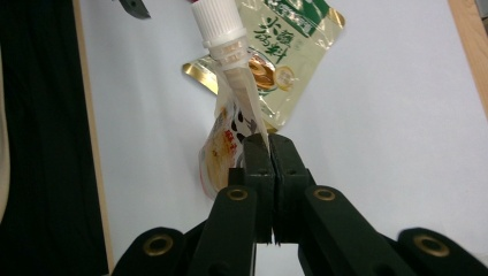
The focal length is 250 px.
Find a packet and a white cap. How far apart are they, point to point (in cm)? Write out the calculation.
Packet: pixel (294, 28), depth: about 30.7 cm
White cap: pixel (215, 14), depth: about 9.3 cm
Gap in the image plane: about 11.5 cm
Depth gap = 30.7 - 9.3 = 21.4 cm
Straight-line distance = sqrt(gap in the image plane^2 + depth gap^2) = sqrt(11.5^2 + 21.4^2) = 24.3 cm
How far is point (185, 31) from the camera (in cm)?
28.3
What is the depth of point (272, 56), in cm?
28.5
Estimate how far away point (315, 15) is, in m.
0.307
